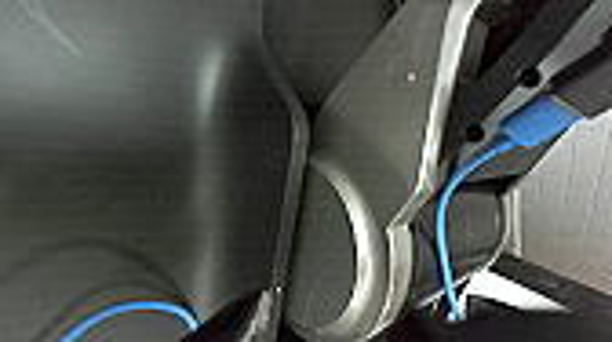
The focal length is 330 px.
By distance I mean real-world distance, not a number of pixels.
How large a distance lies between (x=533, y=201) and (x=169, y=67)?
1.573 metres

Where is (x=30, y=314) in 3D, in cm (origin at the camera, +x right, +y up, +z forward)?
(-12.2, -6.1, 14.7)

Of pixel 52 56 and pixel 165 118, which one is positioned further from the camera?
pixel 165 118

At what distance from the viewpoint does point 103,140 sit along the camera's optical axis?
6.07 inches

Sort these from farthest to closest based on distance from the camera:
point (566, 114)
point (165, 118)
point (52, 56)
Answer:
point (165, 118)
point (52, 56)
point (566, 114)

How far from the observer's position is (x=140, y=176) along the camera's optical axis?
0.548 feet

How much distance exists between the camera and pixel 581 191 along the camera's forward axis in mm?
1151

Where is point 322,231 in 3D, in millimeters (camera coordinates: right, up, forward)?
(11, -28, 178)

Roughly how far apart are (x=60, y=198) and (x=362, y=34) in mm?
262

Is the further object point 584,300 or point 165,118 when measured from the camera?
point 584,300

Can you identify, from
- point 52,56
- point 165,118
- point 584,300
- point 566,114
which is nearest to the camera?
point 566,114

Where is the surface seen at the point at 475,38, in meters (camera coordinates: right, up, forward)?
(0.081, 0.067, 0.152)

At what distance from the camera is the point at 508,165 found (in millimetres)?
187

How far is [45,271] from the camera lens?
0.148 m

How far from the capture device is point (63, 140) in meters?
0.144

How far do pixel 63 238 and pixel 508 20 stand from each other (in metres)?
0.242

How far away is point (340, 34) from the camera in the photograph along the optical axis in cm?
27.8

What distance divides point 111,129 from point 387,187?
0.135m

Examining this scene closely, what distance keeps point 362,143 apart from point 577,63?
87 mm

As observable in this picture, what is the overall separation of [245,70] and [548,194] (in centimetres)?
147.2

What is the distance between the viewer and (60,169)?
0.145m

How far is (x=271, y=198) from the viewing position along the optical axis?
0.593ft

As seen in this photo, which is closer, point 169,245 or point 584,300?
point 169,245
